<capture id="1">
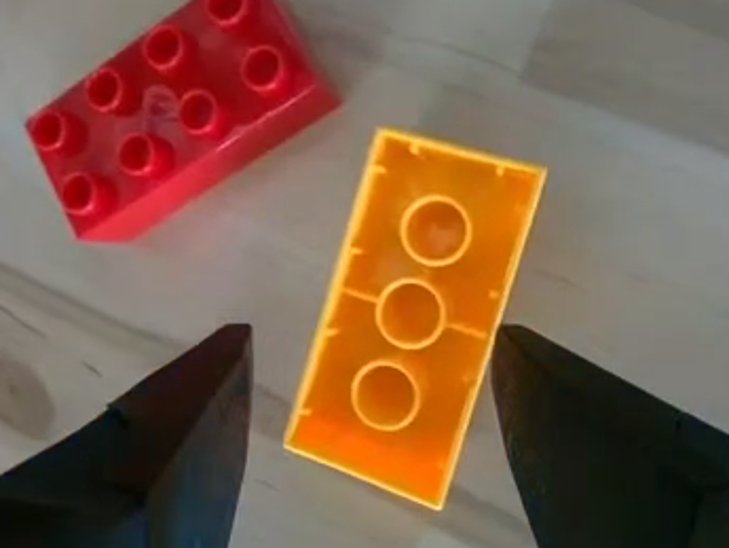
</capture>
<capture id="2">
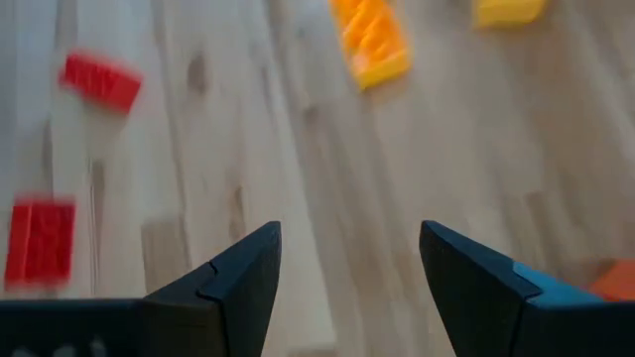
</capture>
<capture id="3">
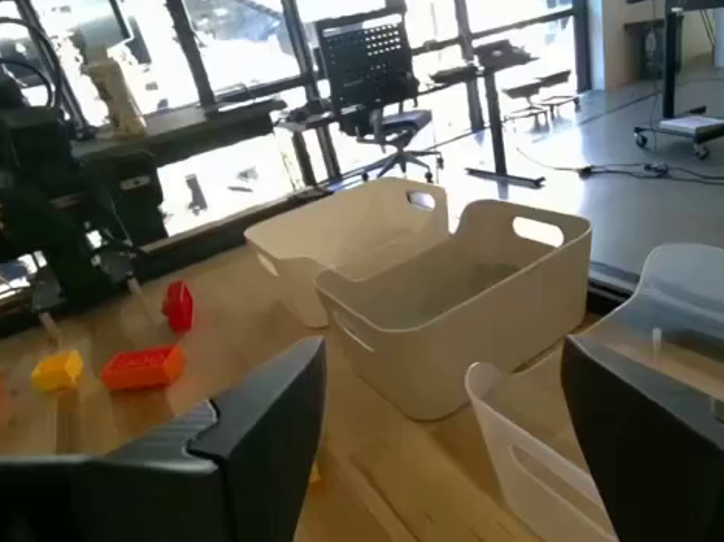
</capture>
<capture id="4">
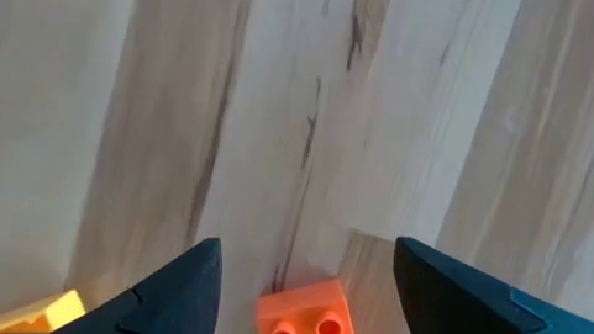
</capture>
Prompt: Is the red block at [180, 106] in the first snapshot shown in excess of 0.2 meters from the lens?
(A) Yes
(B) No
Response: B

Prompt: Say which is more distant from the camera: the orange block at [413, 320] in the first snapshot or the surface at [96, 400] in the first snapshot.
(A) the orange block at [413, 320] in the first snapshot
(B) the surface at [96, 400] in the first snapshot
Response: B

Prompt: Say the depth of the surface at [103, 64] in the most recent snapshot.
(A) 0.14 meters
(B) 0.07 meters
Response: A

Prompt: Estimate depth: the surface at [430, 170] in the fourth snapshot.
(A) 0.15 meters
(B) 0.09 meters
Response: A

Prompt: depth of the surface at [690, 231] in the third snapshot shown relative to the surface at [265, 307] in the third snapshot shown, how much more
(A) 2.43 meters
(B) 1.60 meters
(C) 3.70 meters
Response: B

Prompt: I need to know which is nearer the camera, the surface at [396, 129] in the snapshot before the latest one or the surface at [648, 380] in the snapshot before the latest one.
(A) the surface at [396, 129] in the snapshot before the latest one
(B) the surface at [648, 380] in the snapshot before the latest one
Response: B

